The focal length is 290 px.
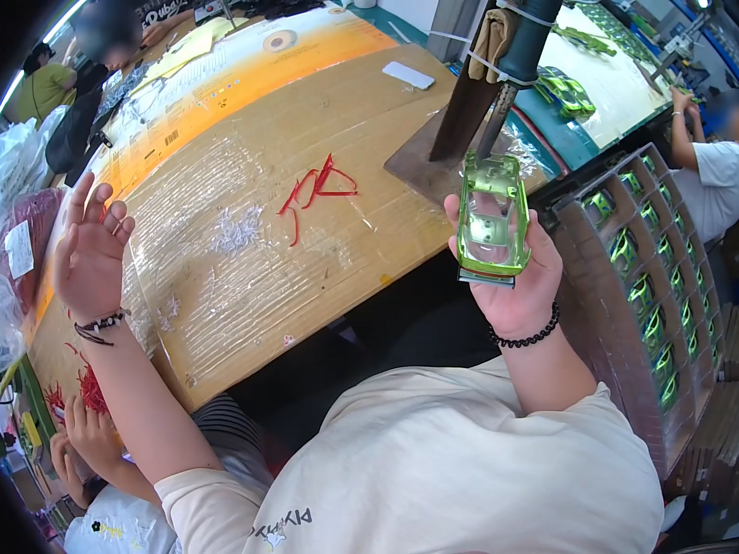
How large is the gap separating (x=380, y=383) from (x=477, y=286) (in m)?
0.22

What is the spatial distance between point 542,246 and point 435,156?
16.2cm

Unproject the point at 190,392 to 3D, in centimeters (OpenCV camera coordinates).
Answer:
(-21.1, 12.9, 26.3)

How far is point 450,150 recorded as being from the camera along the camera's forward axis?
289mm

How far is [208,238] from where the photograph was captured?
0.29m

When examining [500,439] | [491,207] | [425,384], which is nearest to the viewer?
[500,439]

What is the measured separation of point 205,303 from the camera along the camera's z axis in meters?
0.28

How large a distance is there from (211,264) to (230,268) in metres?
0.03

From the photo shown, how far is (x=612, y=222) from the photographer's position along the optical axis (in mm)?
349

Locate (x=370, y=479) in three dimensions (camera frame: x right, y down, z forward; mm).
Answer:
(-4, 182, 209)

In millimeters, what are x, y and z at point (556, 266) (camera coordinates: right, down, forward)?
(159, -10, 204)

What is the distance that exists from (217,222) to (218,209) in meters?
0.02

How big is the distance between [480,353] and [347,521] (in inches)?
12.83

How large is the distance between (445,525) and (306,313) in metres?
0.23

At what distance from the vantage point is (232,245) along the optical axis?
28.6cm

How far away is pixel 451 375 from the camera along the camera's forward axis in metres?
0.38

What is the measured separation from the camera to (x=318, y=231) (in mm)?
293

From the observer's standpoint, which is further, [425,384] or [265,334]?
[425,384]

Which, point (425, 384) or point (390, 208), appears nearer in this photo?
point (390, 208)

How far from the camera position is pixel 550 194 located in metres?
0.43

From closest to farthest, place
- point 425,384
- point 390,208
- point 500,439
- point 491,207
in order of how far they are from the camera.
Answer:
point 500,439, point 491,207, point 390,208, point 425,384

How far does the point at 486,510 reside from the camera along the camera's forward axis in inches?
5.85

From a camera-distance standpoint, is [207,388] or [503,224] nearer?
[503,224]
